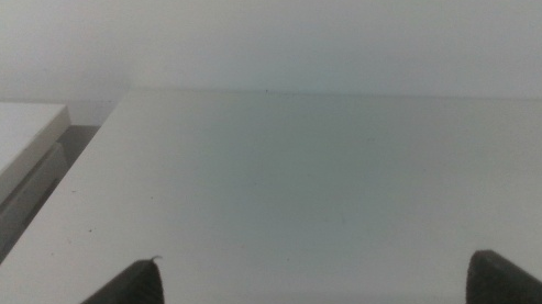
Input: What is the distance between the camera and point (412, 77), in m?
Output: Roughly 0.614 m from the viewpoint.
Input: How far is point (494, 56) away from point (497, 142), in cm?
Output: It comes to 13.1 cm.
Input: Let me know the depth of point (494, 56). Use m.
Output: It's roughly 0.595 m from the lens.
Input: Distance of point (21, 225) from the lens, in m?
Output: Roughly 0.477 m.
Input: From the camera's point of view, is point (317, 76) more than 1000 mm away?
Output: nope
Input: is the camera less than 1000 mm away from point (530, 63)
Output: yep
